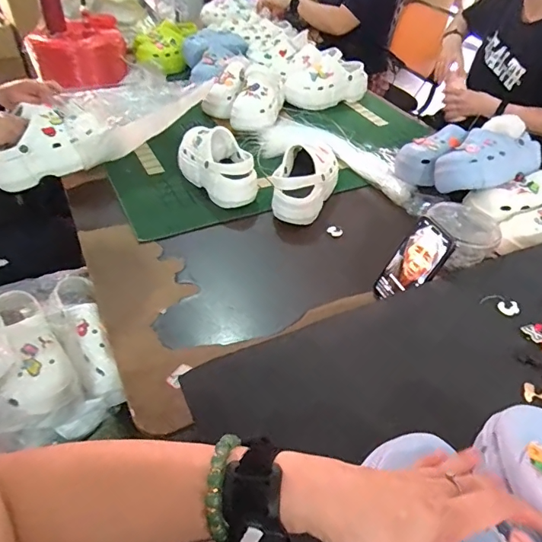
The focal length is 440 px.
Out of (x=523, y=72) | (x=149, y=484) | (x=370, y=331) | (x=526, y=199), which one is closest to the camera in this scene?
(x=149, y=484)

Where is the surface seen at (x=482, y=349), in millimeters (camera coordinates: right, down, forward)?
(261, 96, 546)

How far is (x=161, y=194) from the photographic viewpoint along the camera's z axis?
92.3 centimetres

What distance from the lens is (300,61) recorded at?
1.321 m

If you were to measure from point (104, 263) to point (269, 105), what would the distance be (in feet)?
2.123

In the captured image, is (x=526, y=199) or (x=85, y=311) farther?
(x=526, y=199)

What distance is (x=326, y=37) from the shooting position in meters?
1.746

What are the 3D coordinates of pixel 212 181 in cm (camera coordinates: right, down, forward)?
(-11.9, -18.1, 89.4)

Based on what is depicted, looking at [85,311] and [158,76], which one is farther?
[158,76]

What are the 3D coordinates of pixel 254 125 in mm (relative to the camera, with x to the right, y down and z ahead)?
(-43, -381, 1161)

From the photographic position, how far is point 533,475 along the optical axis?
0.348m

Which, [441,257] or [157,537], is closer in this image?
[157,537]

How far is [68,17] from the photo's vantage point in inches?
53.98

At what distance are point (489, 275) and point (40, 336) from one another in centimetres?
67.5

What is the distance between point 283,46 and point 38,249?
3.210 feet

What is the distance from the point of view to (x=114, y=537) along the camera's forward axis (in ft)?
0.932

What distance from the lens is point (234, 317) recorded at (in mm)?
713

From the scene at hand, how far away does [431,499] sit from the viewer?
0.901 feet

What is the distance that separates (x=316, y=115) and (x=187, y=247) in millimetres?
592

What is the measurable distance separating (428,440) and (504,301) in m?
0.311

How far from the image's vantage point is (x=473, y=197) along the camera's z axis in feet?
2.959

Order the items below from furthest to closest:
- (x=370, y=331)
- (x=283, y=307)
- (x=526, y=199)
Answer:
(x=526, y=199), (x=283, y=307), (x=370, y=331)

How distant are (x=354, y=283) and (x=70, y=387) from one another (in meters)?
0.474
